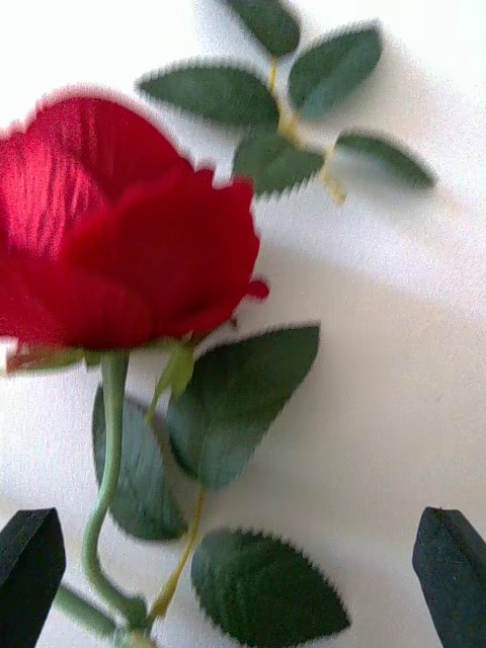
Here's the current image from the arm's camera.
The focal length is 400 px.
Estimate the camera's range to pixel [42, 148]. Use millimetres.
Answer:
About 87 mm
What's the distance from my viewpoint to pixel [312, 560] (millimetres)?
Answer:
About 137 mm
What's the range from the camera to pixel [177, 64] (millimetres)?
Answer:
About 173 mm
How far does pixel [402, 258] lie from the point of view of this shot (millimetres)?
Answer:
About 159 mm
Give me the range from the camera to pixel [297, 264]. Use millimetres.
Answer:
About 157 mm
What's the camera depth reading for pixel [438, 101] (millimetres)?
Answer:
About 172 mm
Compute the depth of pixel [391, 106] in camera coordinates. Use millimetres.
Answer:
About 171 mm
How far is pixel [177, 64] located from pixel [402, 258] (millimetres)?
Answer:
About 129 mm
